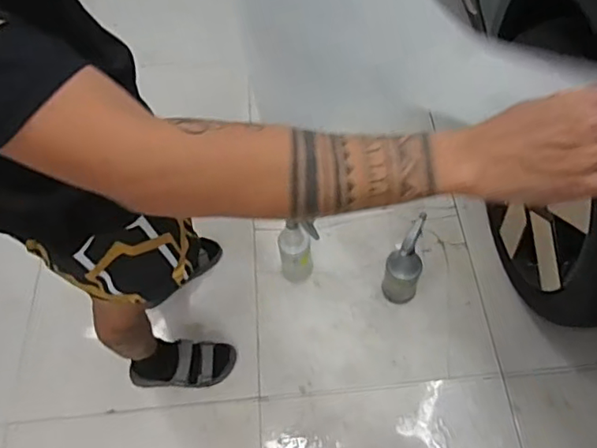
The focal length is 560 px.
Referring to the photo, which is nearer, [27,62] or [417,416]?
[27,62]

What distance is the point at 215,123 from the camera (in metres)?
0.377

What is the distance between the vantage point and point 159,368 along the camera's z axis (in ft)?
4.536

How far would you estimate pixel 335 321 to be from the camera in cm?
149.2

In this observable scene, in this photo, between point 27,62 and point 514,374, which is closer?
point 27,62

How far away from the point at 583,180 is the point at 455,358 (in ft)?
3.652

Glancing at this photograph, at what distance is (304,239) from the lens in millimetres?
1415

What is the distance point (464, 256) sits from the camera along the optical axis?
5.008ft

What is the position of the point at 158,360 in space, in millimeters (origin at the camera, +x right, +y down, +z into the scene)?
(-330, 321, 1384)

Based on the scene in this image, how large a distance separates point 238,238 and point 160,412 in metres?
0.466

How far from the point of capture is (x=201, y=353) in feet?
4.541

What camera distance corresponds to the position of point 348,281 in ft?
5.055

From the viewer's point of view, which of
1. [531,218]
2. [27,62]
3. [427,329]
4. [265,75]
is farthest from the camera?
[427,329]

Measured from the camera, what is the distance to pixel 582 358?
134.6cm

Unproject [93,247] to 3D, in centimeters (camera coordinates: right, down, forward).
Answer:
(-27.0, 2.9, 76.6)

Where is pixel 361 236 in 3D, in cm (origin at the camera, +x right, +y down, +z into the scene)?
(18.2, 3.1, 157.7)

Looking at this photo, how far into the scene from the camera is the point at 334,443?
1335 mm

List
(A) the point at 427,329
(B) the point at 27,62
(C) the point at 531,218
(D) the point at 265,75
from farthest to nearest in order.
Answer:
(A) the point at 427,329 > (C) the point at 531,218 > (D) the point at 265,75 > (B) the point at 27,62

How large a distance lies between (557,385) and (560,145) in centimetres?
115.3

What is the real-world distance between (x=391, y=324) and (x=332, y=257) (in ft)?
0.841

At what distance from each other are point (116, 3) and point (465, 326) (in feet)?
5.709

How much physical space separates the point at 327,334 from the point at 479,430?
1.396 feet
